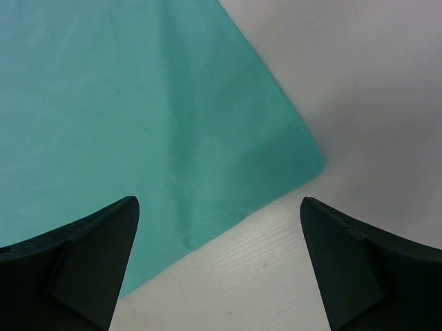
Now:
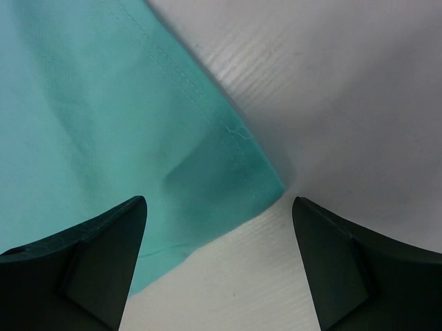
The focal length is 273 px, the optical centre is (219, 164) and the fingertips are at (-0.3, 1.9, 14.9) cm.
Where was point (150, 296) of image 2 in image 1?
[205, 254]
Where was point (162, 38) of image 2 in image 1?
[256, 65]
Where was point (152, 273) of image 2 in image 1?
[213, 231]
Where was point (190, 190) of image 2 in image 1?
[255, 167]
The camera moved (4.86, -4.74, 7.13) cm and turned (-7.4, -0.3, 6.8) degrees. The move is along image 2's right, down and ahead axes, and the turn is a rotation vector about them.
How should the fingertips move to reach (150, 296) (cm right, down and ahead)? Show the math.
Same point in image 1: (205, 254)
Lens distortion: small
Without the rotation = (205, 254) rotated by (7.4, 0.3, -6.8) degrees = (215, 217)
Shift in y = 217 - 296 = -79 px
Pixels from centre = 217 - 164 = 53 px
Depth = (focal length * move down - pixels from centre * move ahead) / shift = (273 * (-4.74) - 53 * 7.13) / (-79) = (-1294.02 - 377.89) / (-79) = -1671.91 / (-79) = 21.2 cm
Right of the camera: about -5.4 cm
Down from the camera: about 10.4 cm
From the fingertips = (right, down, depth) - fingertips = (-5.4, 10.4, 21.2) - (-0.3, 1.9, 14.9) = (-5.1, 8.5, 6.3) cm
Between the fingers? no
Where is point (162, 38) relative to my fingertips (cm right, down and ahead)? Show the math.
Same point in image 1: (256, 65)
Lens distortion: small
Without the rotation = (256, 65) rotated by (7.4, 0.3, -6.8) degrees = (245, 19)
Shift in x = 245 - 162 = 83 px
Pixels from centre = 245 - 219 = 26 px
Depth = (focal length * move right - pixels from centre * move ahead) / shift = (273 * 4.86 - 26 * 7.13) / 83 = (1326.78 - 185.38) / 83 = 1141.4 / 83 = 13.8 cm
Right of the camera = (x - centre x) * depth / focal length = (162 - 219) * 13.8 / 273 = -2.9 cm
Down from the camera = (y - centre y) * depth / focal length = (38 - 164) * 13.8 / 273 = -6.4 cm
From the fingertips = (right, down, depth) - fingertips = (-2.9, -6.4, 13.8) - (-0.3, 1.9, 14.9) = (-2.6, -8.3, -1.1) cm
Between the fingers? no
